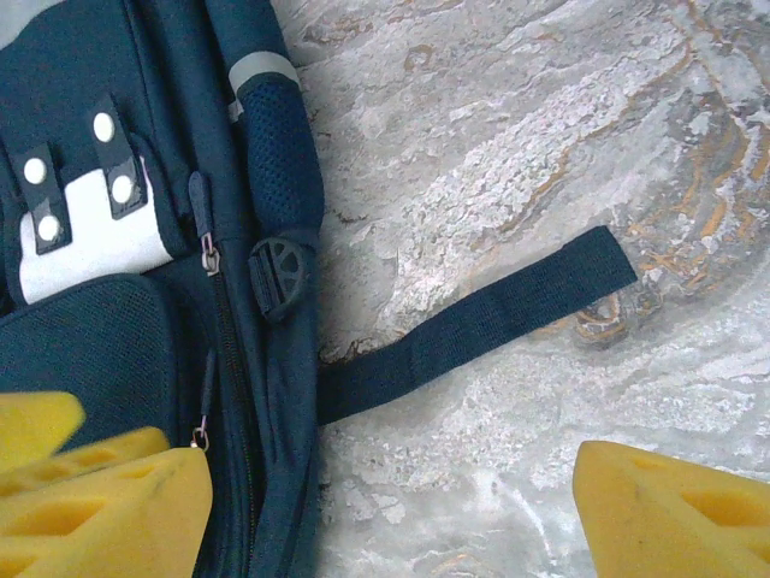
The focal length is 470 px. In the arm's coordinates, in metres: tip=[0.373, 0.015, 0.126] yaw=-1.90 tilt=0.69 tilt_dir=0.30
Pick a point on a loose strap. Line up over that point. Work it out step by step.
Loose strap: pixel (481, 325)
Going straight down, the gripper lands at: (509, 398)
Error right in the picture ≈ -0.009 m
Error up in the picture ≈ 0.030 m
Picture right, in the arm's axes = (cos(yaw), sin(yaw)) = (cos(-1.90), sin(-1.90)) = (-0.323, -0.946)
Picture up, in the arm's axes = (-sin(yaw), cos(yaw)) = (0.946, -0.323)
Move = error right * picture right + error up * picture up = -0.009 * (-0.323, -0.946) + 0.030 * (0.946, -0.323) = (0.031, -0.001) m
Target = tip + move = (0.373, 0.015) + (0.031, -0.001) = (0.404, 0.014) m
Distance to move = sqrt(0.031^2 + (-0.001)^2) = 0.031 m
Lined up before the move (within 0.02 m)? 0.031 >= 0.02, so no
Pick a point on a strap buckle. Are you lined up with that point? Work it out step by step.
Strap buckle: pixel (280, 270)
Going straight down, the gripper lands at: (509, 398)
Error right in the picture ≈ -0.074 m
Error up in the picture ≈ 0.053 m
Picture right, in the arm's axes = (cos(yaw), sin(yaw)) = (cos(-1.90), sin(-1.90)) = (-0.323, -0.946)
Picture up, in the arm's axes = (-sin(yaw), cos(yaw)) = (0.946, -0.323)
Move = error right * picture right + error up * picture up = -0.074 * (-0.323, -0.946) + 0.053 * (0.946, -0.323) = (0.074, 0.053) m
Target = tip + move = (0.373, 0.015) + (0.074, 0.053) = (0.447, 0.068) m
Distance to move = sqrt(0.074^2 + 0.053^2) = 0.091 m
Lined up (within 0.02 m)? 0.091 >= 0.02, so no
